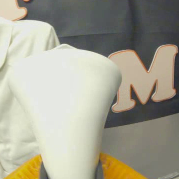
**Question:** Report the depth value at the spot at pixel [177, 153].
1. 87.7 cm 2. 33.7 cm 3. 54.3 cm 4. 141.5 cm
**Answer:** 2

**Question:** Report the depth value at the spot at pixel [93, 5].
1. 13.4 cm 2. 119.2 cm 3. 57.5 cm 4. 27.8 cm
**Answer:** 3

**Question:** Report the depth value at the grey table at pixel [174, 142].
1. 39.1 cm 2. 24.0 cm
**Answer:** 1

**Question:** Report the depth value at the spot at pixel [90, 47].
1. 20.5 cm 2. 61.5 cm 3. 106.3 cm 4. 35.5 cm
**Answer:** 2

**Question:** Report the depth value at the spot at pixel [3, 166].
1. 56.2 cm 2. 29.4 cm 3. 15.4 cm 4. 8.0 cm
**Answer:** 2

**Question:** Report the depth value at the spot at pixel [120, 59].
1. 63.4 cm 2. 30.1 cm
**Answer:** 1

